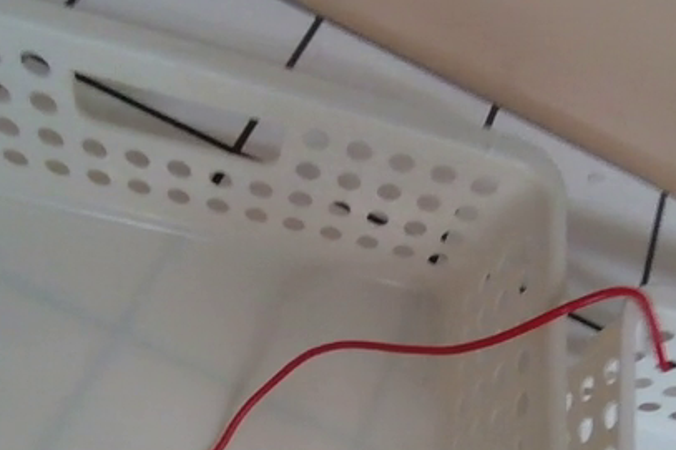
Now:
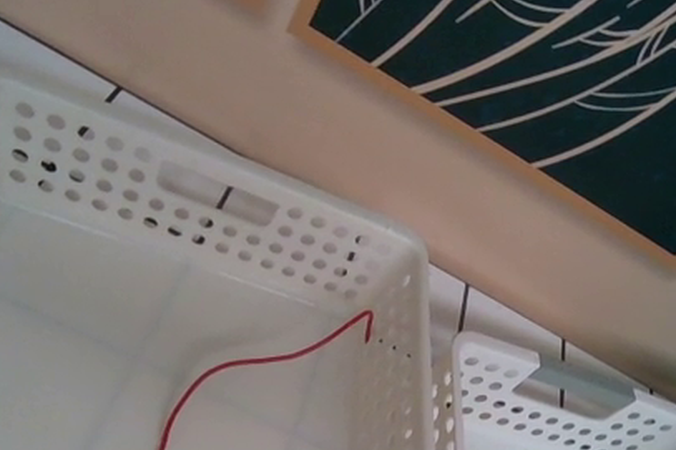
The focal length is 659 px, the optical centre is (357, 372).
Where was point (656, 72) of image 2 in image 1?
out of view
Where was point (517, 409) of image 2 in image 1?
out of view
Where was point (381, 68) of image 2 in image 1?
out of view
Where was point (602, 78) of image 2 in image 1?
out of view
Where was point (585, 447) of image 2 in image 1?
out of view
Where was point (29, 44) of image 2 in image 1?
out of view
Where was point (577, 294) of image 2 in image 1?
out of view
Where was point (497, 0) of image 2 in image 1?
out of view
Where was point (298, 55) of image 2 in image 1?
out of view
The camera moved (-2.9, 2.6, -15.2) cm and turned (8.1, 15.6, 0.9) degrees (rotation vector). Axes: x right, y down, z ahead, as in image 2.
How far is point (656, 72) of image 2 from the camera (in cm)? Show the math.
Match in image 1: out of view, so can't triangulate
Depth by eye ≈ 38.8 cm
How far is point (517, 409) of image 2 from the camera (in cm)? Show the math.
Match in image 1: out of view, so can't triangulate
Depth by eye ≈ 43.3 cm
